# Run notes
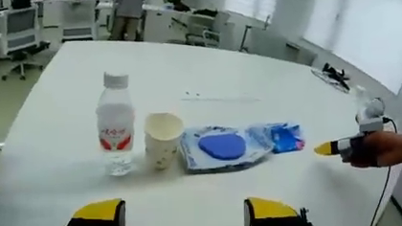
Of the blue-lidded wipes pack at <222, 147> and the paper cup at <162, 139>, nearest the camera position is the paper cup.
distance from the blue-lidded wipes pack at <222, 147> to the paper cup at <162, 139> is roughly 165 millimetres
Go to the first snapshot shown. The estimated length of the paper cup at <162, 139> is 103 millimetres.
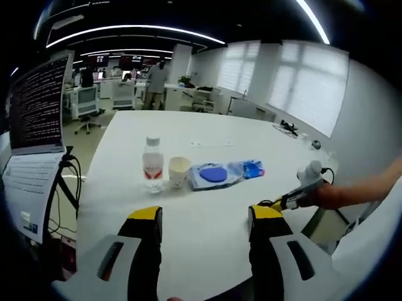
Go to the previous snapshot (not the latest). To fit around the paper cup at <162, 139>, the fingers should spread 54 millimetres.
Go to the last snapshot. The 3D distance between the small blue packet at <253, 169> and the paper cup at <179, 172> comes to 367 millimetres.
